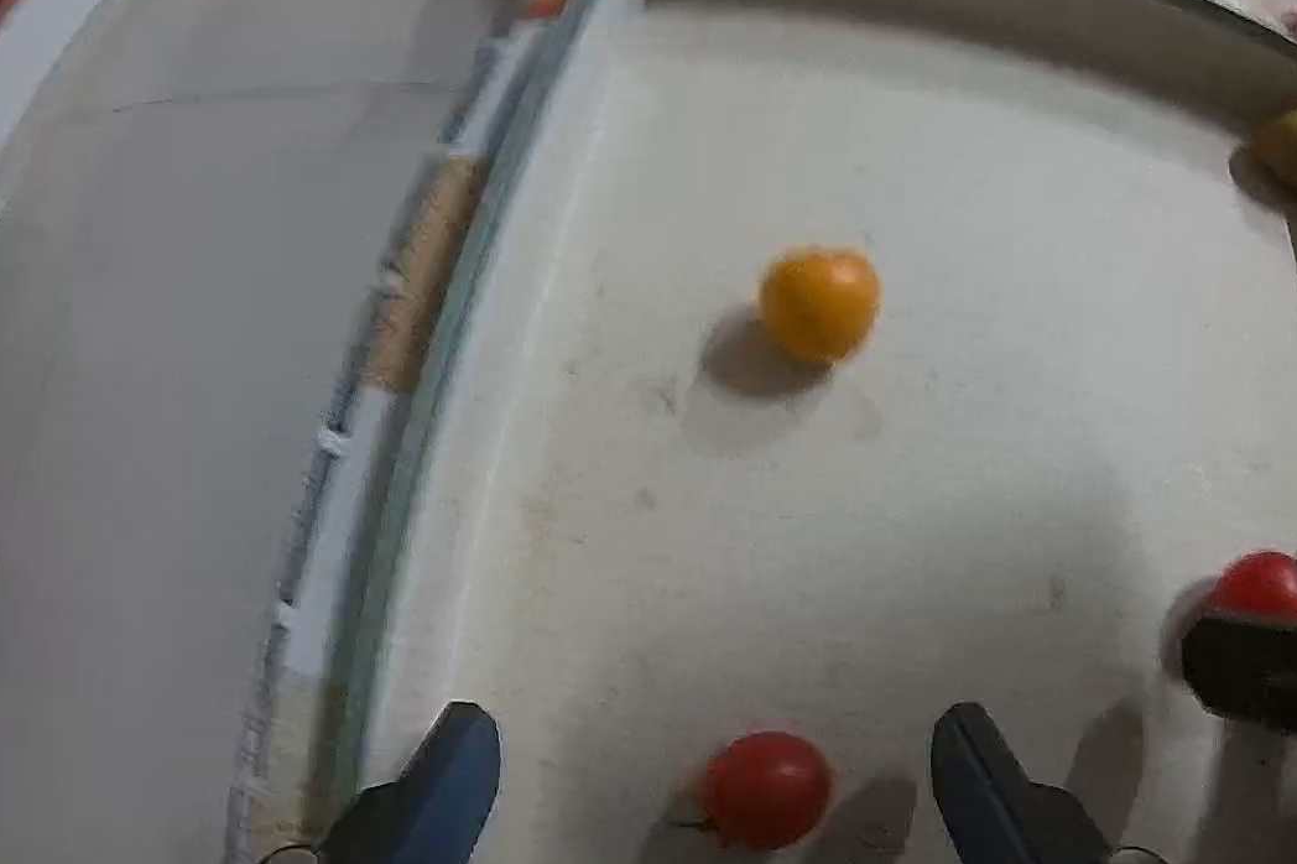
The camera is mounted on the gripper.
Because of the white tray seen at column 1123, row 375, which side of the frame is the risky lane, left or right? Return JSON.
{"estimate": "right"}
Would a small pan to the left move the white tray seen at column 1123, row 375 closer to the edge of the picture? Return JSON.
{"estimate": "yes"}
